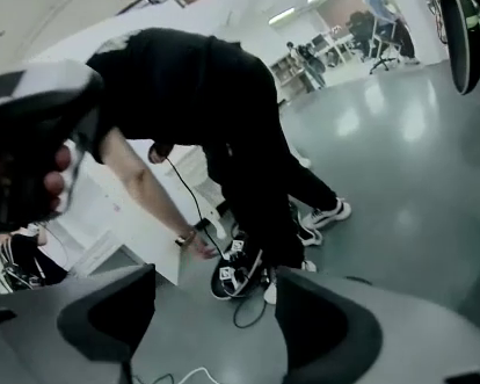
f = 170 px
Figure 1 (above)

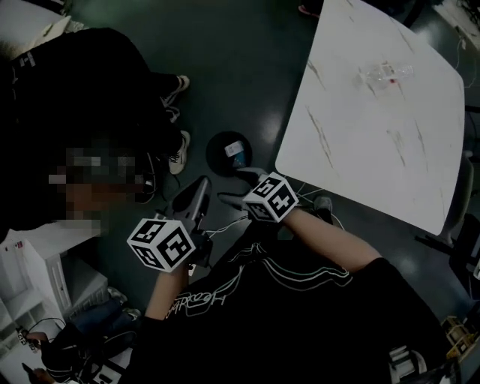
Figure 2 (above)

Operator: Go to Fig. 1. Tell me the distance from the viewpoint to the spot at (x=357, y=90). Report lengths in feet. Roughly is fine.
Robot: 7 feet
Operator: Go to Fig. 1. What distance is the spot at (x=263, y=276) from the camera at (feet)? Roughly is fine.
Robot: 3 feet
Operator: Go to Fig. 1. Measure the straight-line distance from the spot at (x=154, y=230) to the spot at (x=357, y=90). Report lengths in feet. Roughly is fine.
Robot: 10 feet
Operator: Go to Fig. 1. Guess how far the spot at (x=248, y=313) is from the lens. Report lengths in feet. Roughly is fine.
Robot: 3 feet
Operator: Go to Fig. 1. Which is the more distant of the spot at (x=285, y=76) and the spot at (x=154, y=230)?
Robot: the spot at (x=285, y=76)
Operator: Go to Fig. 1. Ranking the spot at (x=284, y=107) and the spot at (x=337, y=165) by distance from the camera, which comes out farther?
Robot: the spot at (x=284, y=107)
